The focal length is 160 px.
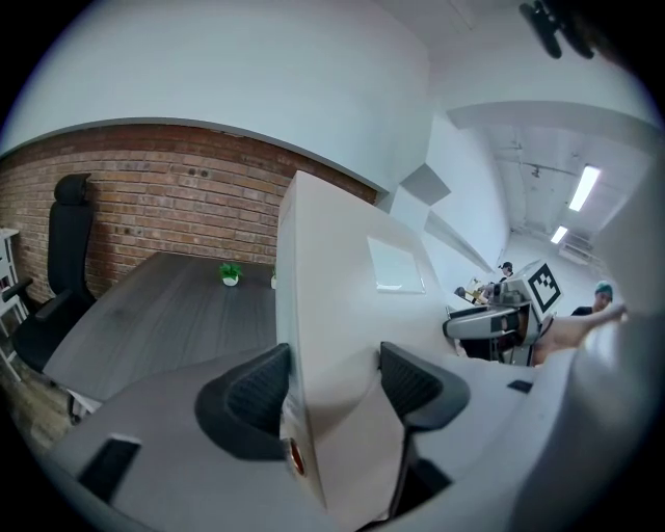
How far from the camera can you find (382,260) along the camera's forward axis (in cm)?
13.4

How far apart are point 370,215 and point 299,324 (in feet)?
0.392

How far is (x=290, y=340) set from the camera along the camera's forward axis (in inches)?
3.32

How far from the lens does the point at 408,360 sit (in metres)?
0.066

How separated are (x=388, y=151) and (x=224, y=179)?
3.208 ft

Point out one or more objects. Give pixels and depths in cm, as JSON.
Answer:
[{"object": "folder", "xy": [342, 313], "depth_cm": 9.8}]

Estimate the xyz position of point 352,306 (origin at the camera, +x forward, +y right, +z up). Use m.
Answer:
(0.103, 0.013, -0.027)

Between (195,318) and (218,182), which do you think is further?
(218,182)

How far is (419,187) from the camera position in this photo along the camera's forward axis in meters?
0.922

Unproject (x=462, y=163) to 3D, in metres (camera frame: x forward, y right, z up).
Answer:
(1.194, 1.372, 1.090)

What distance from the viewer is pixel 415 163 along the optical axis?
0.788 meters

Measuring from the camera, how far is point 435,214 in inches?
48.27

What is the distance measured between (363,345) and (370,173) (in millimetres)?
1001

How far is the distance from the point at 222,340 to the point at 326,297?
42.9cm

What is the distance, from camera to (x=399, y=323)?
0.385 feet

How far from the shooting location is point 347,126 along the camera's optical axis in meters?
0.687

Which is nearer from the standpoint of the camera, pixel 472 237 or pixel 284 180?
pixel 284 180

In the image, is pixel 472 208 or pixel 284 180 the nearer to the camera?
pixel 284 180
